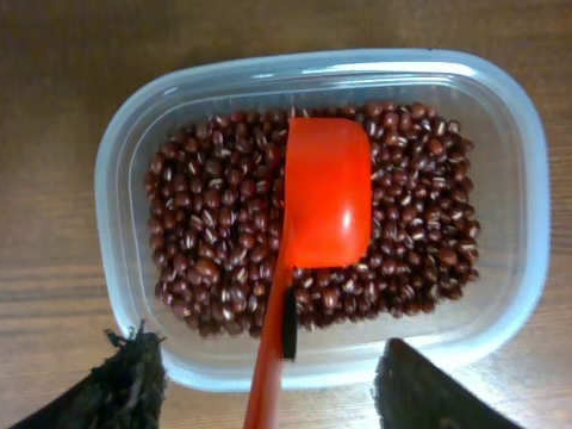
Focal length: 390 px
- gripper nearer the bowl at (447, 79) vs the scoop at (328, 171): The scoop.
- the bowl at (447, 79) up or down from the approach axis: Up.
